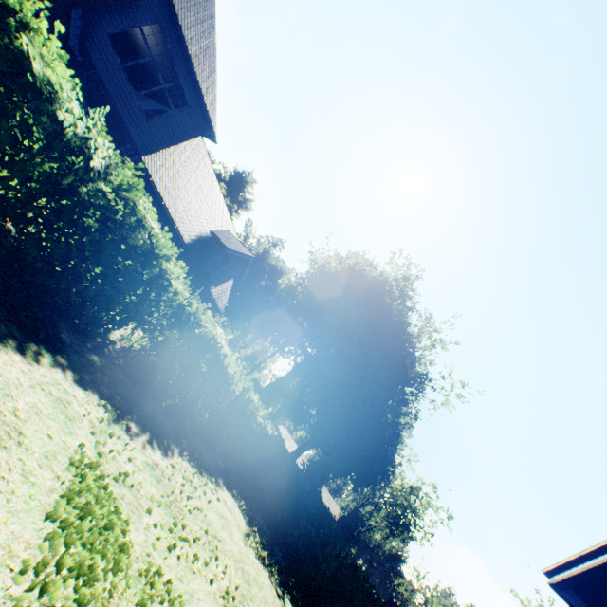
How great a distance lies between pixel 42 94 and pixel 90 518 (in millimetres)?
5278

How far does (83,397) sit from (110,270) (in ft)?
7.31

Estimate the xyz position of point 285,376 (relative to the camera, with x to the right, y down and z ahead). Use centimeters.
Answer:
(-275, 1136, 4750)

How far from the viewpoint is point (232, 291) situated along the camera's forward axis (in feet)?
216

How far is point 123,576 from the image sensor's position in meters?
3.49

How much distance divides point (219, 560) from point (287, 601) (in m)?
4.75

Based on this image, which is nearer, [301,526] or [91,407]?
[91,407]

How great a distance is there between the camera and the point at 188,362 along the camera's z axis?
825 cm

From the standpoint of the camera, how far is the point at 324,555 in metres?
13.3

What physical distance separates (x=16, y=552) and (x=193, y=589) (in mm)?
3489

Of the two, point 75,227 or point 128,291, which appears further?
point 128,291

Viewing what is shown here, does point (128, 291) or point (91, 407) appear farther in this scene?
point (128, 291)

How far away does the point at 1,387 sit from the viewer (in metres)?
3.12

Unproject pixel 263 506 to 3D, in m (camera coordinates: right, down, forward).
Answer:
(-1.93, 9.76, 14.55)

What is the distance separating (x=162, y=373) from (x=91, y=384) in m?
2.69

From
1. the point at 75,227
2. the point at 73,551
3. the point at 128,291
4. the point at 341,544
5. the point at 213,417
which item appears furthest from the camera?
the point at 341,544

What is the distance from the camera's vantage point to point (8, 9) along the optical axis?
139 inches

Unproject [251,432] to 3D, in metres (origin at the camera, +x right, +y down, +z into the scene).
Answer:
(-2.13, 5.30, 12.51)

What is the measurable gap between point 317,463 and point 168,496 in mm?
20449

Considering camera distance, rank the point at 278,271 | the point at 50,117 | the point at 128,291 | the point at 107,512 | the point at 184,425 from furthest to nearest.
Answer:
the point at 278,271 → the point at 184,425 → the point at 128,291 → the point at 50,117 → the point at 107,512

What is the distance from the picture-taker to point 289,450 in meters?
61.5

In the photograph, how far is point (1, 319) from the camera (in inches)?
149

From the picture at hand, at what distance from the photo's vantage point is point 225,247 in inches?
706
